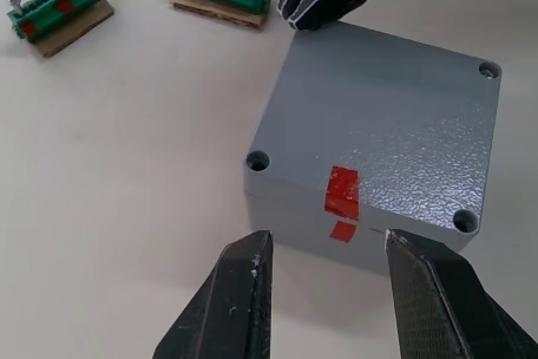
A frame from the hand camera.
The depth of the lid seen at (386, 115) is 161 millimeters.
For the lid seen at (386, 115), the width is 76 millimeters.
